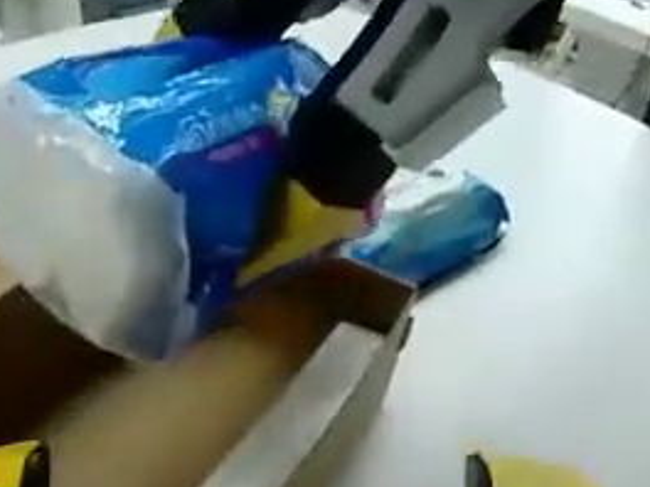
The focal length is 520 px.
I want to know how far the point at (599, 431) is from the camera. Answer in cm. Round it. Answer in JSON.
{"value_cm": 28}

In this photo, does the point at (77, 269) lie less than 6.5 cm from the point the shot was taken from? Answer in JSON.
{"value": false}

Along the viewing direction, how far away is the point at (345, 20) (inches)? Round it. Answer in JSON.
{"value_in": 40}

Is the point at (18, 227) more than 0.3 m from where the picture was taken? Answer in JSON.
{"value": false}

